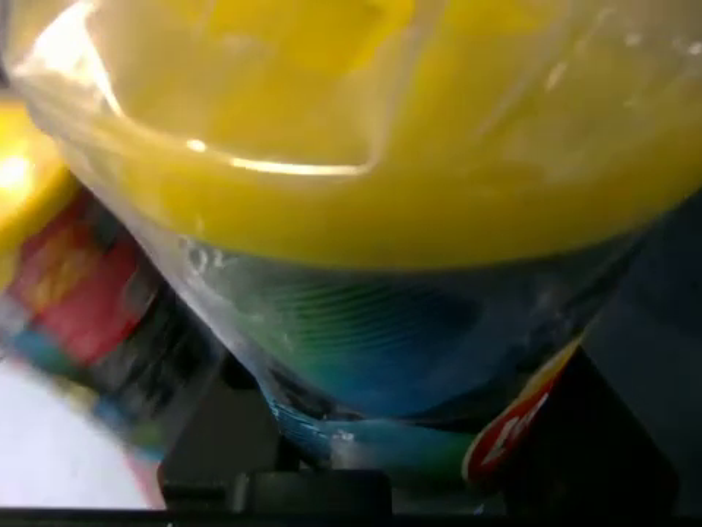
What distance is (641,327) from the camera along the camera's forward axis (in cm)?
30.4

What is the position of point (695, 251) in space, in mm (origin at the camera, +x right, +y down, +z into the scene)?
(192, -7, 268)

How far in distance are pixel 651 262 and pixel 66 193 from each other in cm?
30.8

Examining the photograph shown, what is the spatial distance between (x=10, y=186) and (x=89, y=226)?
1.9 centimetres

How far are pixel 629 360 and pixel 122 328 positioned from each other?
281 mm

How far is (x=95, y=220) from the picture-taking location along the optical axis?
12.4cm

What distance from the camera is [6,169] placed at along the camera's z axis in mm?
114

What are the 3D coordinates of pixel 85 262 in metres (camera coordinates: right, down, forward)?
(-0.070, 0.000, 0.125)

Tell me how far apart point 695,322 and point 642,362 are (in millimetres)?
40

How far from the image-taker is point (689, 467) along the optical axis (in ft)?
0.818

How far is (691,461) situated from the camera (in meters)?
0.251

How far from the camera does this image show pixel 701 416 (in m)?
0.265

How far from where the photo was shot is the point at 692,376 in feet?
0.920

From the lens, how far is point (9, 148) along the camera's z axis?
0.118 metres

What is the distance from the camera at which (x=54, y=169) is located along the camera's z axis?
11.5 centimetres

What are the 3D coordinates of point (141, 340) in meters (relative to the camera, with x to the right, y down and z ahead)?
(-0.067, 0.024, 0.151)

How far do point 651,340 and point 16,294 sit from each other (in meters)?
0.325
